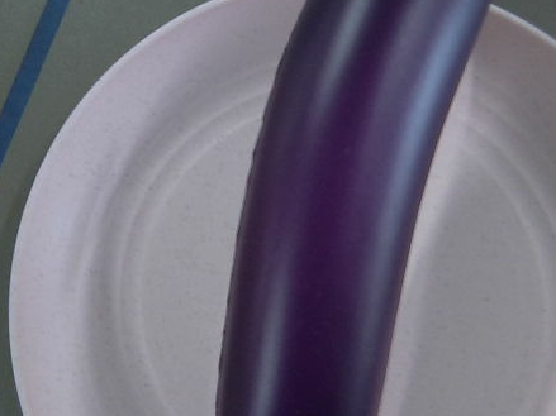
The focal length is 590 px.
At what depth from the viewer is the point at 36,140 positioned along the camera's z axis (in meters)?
0.24

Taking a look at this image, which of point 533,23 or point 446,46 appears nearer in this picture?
point 446,46

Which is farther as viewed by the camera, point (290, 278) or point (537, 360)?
point (537, 360)

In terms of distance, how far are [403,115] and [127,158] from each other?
0.14 meters

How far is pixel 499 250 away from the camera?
20.9cm

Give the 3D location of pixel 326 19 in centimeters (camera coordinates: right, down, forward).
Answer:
(0.8, -3.0, 9.3)

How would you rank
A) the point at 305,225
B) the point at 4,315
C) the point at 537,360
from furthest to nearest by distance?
the point at 4,315 → the point at 537,360 → the point at 305,225

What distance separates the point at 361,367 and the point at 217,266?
5.07 inches

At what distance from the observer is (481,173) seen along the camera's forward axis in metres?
0.21

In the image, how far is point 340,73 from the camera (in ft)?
0.30

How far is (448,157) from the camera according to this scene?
214 millimetres

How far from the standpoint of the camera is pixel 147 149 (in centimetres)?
21.8

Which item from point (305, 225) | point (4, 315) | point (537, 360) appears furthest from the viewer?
point (4, 315)

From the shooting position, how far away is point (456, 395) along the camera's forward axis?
0.21 m

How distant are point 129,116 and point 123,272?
59mm

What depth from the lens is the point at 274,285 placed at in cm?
9.5

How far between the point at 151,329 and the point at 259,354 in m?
0.13

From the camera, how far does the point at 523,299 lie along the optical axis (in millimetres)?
207

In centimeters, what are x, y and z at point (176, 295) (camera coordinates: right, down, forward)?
(-3.8, 3.3, 22.2)

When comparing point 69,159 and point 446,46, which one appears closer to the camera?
point 446,46

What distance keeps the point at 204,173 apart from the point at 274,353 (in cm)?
13.6

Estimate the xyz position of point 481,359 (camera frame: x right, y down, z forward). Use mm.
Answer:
(69, 52, 207)
